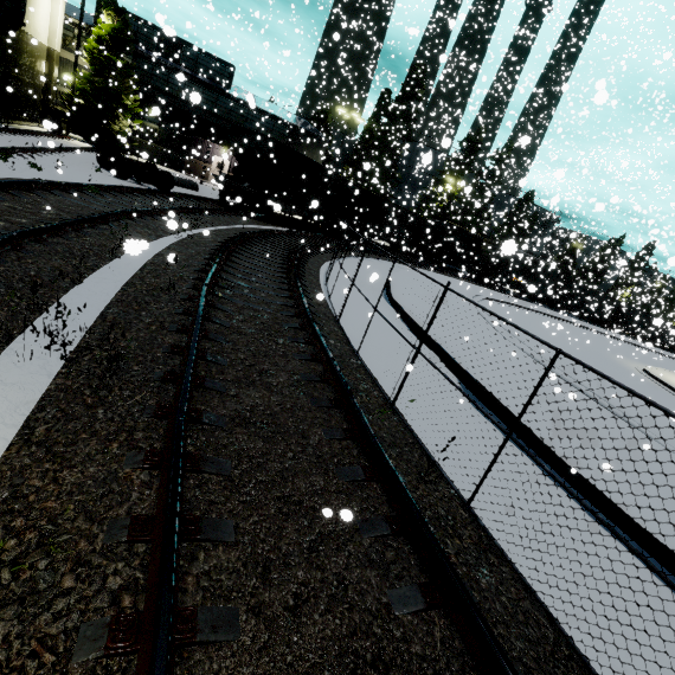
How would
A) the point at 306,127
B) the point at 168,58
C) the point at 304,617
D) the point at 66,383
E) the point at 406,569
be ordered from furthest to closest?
the point at 306,127 → the point at 168,58 → the point at 66,383 → the point at 406,569 → the point at 304,617

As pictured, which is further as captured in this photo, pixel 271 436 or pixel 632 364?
pixel 632 364

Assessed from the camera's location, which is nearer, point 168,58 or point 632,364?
point 632,364

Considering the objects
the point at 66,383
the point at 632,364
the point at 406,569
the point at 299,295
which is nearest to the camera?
the point at 406,569

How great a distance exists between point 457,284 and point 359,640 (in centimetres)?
3087

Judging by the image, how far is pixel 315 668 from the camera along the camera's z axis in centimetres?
224

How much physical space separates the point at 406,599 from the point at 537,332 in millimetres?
23825

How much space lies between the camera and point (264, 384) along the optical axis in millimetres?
5107

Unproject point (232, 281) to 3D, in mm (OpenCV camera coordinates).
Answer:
(-2430, -1316, 8941)

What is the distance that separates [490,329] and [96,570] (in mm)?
15760

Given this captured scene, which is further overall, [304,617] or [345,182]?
[345,182]

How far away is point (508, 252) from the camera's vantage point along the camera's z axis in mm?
4344

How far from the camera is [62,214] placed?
355 inches

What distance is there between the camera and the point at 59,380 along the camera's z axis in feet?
13.0

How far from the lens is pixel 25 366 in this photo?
4.01 meters

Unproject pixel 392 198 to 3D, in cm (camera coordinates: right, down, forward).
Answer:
(763, -1910, 5178)

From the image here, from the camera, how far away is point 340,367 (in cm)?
647

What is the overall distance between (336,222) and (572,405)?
25661mm

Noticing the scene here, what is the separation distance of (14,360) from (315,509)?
3.44m

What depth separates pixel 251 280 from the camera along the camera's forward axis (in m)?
9.67

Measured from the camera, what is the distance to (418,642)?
258 centimetres

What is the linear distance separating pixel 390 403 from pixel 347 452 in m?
1.92

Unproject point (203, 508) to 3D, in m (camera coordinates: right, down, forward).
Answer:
(-1.04, 1.33, 2.99)
